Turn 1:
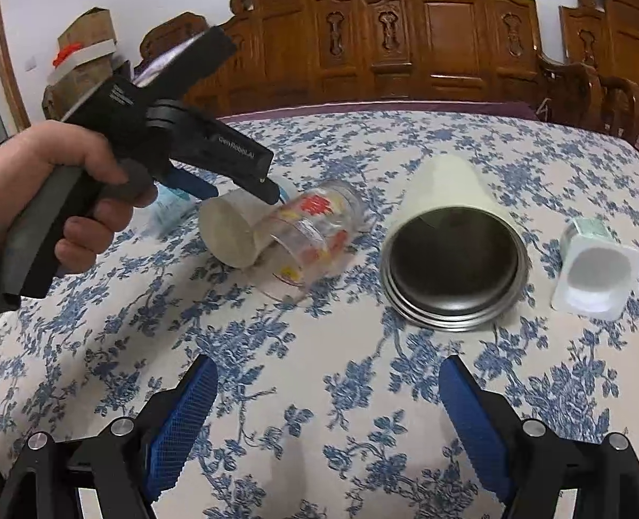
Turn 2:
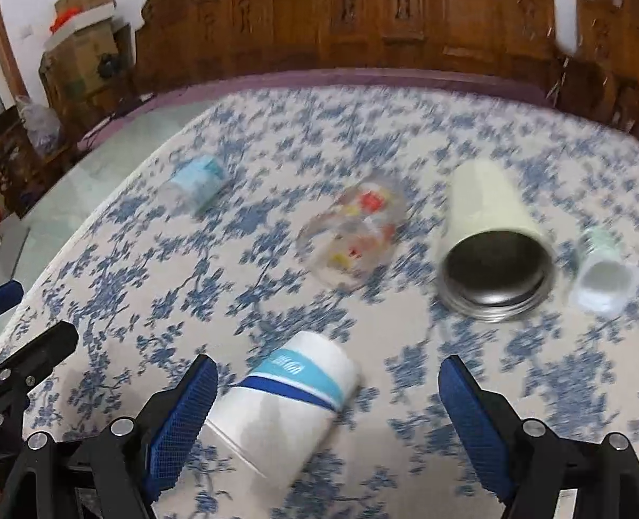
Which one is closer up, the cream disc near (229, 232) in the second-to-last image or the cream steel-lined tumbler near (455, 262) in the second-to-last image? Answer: the cream steel-lined tumbler
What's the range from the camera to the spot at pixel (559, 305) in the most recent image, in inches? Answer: 9.0 inches
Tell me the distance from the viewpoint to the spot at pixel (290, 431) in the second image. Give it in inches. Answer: 6.1 inches
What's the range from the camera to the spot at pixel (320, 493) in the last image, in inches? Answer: 6.6 inches
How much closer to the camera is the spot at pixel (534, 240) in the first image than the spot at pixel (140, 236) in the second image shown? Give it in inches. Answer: 5.0 inches
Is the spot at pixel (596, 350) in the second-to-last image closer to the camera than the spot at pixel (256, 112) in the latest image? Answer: yes
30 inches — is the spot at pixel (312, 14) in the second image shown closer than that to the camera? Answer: no
